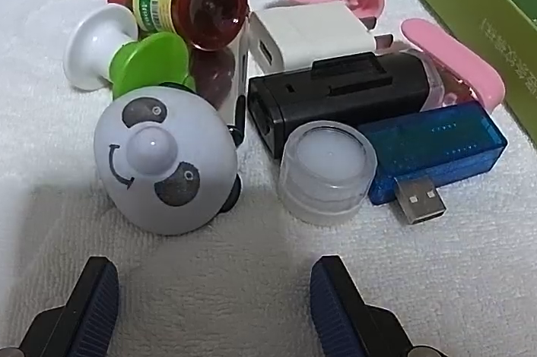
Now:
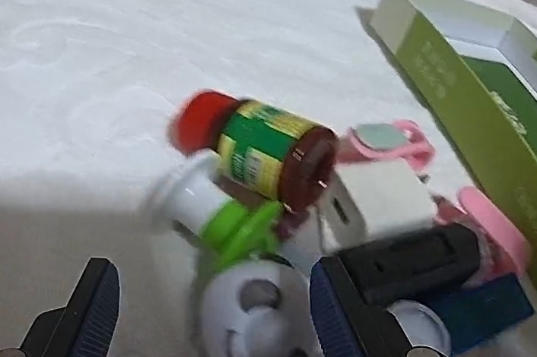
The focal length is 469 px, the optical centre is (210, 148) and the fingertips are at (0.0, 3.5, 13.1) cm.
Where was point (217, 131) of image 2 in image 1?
out of view
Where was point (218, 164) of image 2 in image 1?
[132, 18]
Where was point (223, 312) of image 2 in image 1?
[108, 131]
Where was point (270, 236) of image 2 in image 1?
[185, 76]
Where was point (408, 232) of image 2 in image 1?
[332, 58]
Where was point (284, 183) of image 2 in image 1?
[177, 15]
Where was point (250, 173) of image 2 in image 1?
[154, 17]
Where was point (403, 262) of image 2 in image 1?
[319, 82]
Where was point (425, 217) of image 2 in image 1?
[359, 48]
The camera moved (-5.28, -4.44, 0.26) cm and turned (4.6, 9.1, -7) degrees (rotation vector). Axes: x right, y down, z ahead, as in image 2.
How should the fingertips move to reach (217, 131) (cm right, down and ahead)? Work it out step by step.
In image 1: out of view, so can't triangulate
Estimated depth ≈ 16.3 cm
Right of the camera = (x − centre x) × depth / focal length = (217 − 210) × 16.3 / 469 = 0.2 cm
Down from the camera = (y − centre y) × depth / focal length = (131 − 148) × 16.3 / 469 = -0.6 cm
Offset = (right, down, depth) − fingertips = (0.2, -0.6, 16.3) − (0.0, 3.5, 13.1) = (0.2, -4.1, 3.2) cm
Between the fingers? no
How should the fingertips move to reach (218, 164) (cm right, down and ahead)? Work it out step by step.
In image 1: (132, 18)
Lens distortion: small
With the camera's turn undone = (132, 18) rotated by (-4.6, -9.1, 7) degrees = (70, 40)
Disparity in x = 70 − 218 = -148 px
Pixels from centre = 70 − 210 = -140 px
Depth = (focal length × move right − pixels from centre × move ahead) / disparity = (469 × (-5.28) − (-140) × 0.26) / (-148) = (-2476.32 − (-36.4)) / (-148) = -2439.92 / (-148) = 16.5 cm
Right of the camera = (x − centre x) × depth / focal length = (218 − 210) × 16.5 / 469 = 0.3 cm
Down from the camera = (y − centre y) × depth / focal length = (164 − 148) × 16.5 / 469 = 0.6 cm
Offset = (right, down, depth) − fingertips = (0.3, 0.6, 16.5) − (0.0, 3.5, 13.1) = (0.3, -2.9, 3.4) cm
Between the fingers? no
